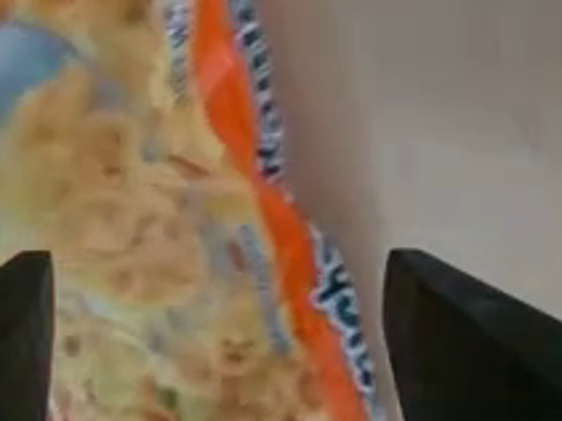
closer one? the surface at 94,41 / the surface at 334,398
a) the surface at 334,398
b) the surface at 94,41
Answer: b
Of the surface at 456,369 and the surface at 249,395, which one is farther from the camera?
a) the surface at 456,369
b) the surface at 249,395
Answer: b
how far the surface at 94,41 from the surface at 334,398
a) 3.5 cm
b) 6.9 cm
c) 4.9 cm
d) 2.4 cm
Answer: b
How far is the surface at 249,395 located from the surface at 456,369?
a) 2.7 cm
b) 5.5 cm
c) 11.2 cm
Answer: b
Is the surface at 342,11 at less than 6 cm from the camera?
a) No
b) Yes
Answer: a
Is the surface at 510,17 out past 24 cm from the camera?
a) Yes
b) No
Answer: b
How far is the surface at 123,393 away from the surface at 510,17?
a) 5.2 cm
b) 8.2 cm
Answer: b
